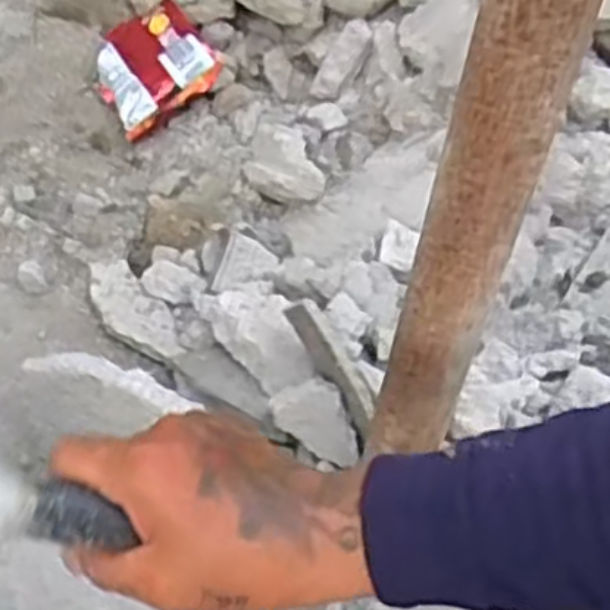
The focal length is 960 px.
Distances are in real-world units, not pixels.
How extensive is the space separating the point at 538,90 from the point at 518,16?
0.123 feet

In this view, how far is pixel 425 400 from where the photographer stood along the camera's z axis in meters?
0.598

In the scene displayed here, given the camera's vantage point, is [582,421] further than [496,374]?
No

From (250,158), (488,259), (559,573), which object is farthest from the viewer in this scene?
(250,158)

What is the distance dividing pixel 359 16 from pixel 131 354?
1.498 ft

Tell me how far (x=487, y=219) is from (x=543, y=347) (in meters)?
0.260

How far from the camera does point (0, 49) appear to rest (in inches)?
40.44

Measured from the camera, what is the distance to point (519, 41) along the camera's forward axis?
0.413 m

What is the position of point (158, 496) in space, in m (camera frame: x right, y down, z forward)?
(-0.056, 0.073, 0.362)

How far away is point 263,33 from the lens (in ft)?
3.361

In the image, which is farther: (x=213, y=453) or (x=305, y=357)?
(x=305, y=357)

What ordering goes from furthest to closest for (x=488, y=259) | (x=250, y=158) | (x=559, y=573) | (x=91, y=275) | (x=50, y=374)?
(x=250, y=158) > (x=91, y=275) > (x=50, y=374) > (x=488, y=259) > (x=559, y=573)

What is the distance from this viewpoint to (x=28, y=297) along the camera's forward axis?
831 mm

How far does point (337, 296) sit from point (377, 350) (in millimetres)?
54

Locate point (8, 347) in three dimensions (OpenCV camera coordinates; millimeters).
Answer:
(-252, 36, 790)

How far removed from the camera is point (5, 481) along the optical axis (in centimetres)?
35.3

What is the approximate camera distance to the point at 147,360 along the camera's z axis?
0.794 m

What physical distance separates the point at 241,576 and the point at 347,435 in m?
0.355

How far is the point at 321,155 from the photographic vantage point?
0.978m

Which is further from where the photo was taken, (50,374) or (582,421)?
(50,374)

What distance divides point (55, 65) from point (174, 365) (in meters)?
0.422

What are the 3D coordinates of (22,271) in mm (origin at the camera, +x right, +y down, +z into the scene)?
(-254, -31, 838)

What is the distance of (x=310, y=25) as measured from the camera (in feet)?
3.360
